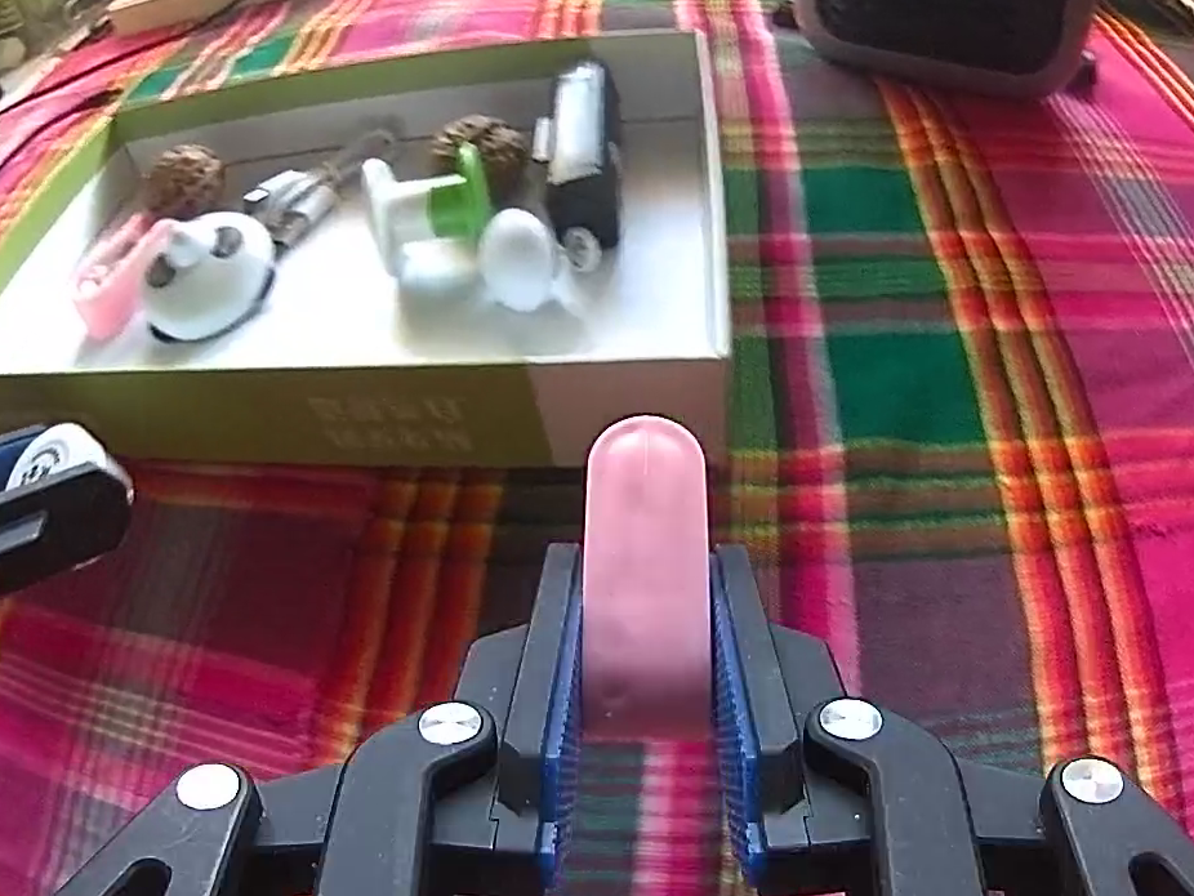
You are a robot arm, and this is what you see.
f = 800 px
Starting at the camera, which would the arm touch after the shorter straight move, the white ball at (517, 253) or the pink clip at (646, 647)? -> The pink clip.
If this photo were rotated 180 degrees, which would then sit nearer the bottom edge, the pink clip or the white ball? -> The white ball.
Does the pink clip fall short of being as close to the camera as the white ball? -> No.
